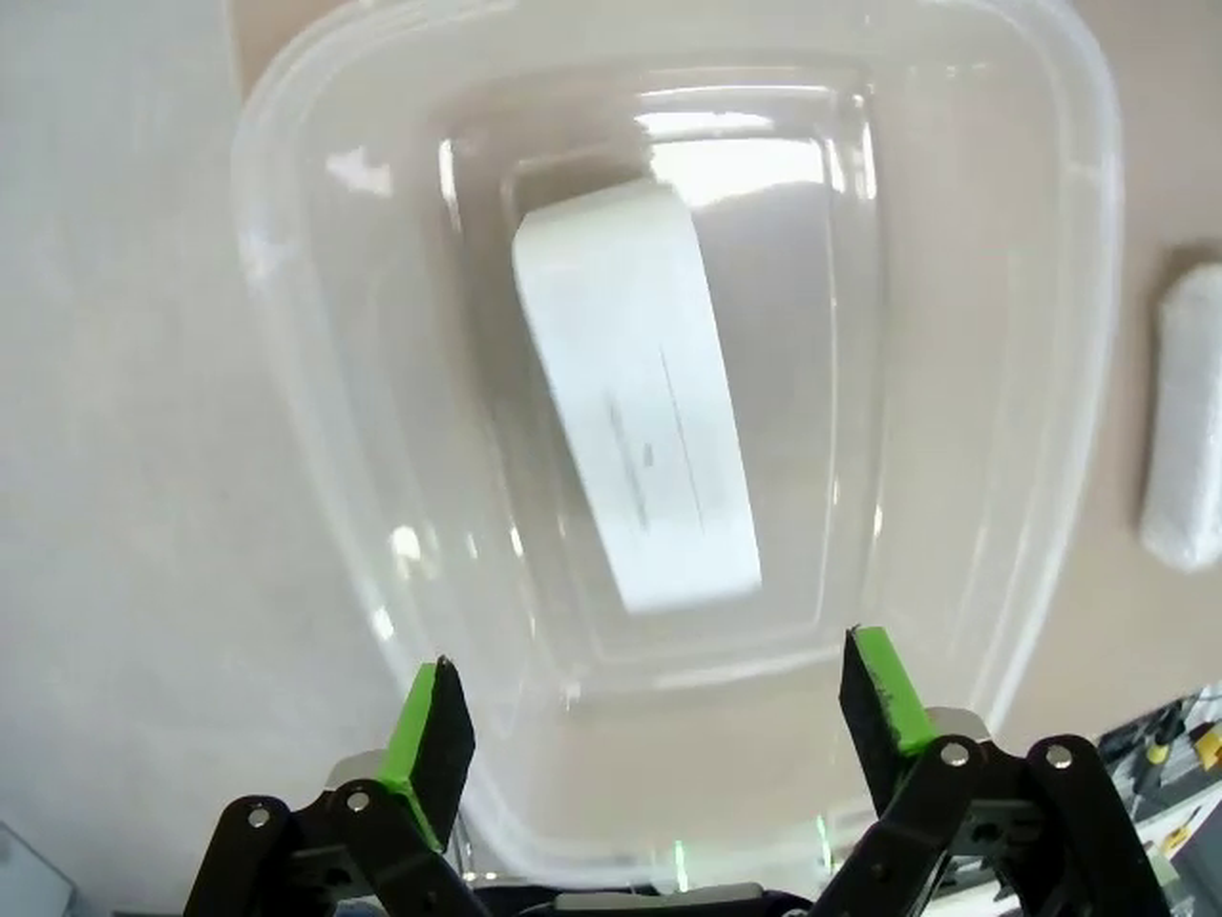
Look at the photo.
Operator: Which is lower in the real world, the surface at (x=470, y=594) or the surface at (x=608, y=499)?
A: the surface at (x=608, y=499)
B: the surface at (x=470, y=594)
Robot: B
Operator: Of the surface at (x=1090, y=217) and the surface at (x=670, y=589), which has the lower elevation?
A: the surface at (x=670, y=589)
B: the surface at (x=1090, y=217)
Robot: A
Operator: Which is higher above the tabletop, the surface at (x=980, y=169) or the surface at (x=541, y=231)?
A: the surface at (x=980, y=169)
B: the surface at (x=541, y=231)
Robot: B
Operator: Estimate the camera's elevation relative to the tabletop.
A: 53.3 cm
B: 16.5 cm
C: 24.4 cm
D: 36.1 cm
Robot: C
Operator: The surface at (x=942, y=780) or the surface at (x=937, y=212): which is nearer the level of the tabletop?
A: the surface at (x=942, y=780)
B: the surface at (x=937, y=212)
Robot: B
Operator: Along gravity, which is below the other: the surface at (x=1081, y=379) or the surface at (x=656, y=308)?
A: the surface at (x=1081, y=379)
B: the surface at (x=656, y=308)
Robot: B
